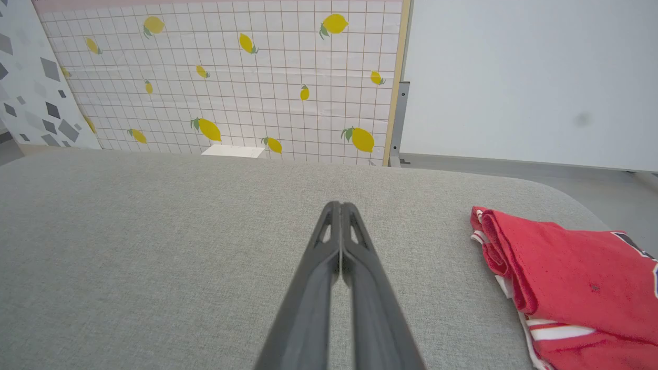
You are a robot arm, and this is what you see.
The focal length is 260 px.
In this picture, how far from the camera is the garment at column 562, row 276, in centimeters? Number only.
21.6

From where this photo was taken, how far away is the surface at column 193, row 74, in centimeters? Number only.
88.2

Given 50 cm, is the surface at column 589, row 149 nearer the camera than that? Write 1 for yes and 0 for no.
0

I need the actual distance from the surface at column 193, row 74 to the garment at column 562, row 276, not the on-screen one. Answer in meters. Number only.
1.042

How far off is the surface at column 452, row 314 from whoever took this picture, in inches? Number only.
8.6

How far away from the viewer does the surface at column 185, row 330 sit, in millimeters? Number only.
208

